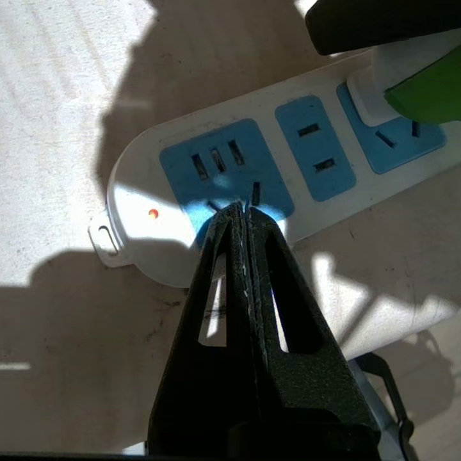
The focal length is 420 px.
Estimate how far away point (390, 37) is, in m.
0.091
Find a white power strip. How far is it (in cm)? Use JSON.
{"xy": [143, 232], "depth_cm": 12.2}
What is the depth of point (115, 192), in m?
0.121
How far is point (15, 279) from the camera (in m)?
0.138
